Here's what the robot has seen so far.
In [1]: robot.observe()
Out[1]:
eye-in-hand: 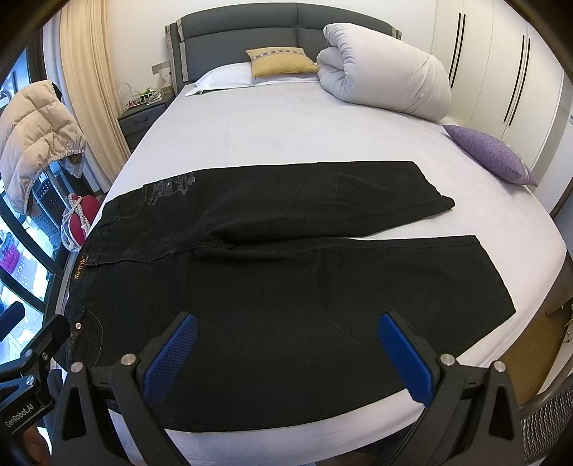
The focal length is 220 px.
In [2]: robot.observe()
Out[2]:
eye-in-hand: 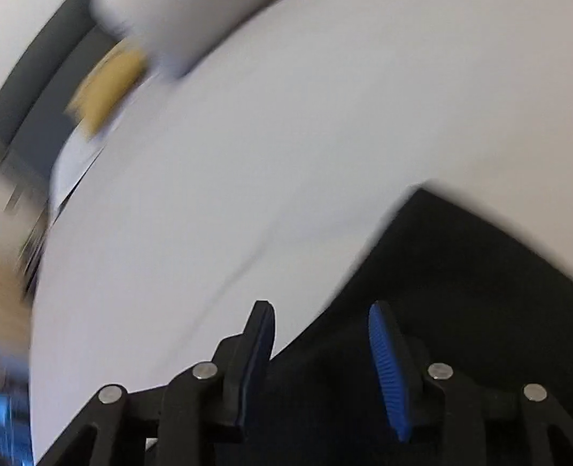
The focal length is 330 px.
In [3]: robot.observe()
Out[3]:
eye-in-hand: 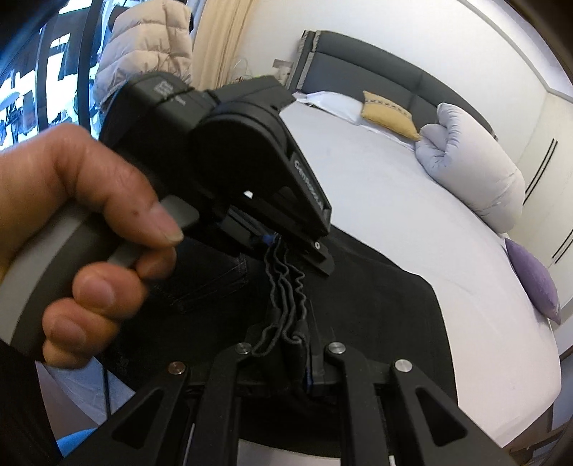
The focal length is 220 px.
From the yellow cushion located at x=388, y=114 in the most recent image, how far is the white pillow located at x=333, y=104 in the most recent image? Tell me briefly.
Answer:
Around 15.6 inches.
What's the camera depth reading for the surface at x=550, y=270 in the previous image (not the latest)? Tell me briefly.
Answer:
Roughly 4.1 inches from the viewpoint.
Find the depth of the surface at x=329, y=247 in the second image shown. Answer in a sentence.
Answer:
The surface at x=329, y=247 in the second image shown sits about 7.5 inches away.
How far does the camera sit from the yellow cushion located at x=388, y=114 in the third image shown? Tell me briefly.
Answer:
About 46.5 inches from the camera.
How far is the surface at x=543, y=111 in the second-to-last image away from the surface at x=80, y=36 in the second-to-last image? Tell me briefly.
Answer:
Close to 83.0 inches.
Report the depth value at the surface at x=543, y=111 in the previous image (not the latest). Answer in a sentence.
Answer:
The camera is 5.4 inches from the surface at x=543, y=111 in the previous image (not the latest).
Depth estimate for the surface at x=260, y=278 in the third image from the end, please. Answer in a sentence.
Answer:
It's about 10.1 inches away.
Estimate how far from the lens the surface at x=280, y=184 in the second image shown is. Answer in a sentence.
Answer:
The depth is 9.9 inches.
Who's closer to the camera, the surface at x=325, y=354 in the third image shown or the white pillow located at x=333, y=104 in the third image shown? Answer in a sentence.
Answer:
The surface at x=325, y=354 in the third image shown is closest.
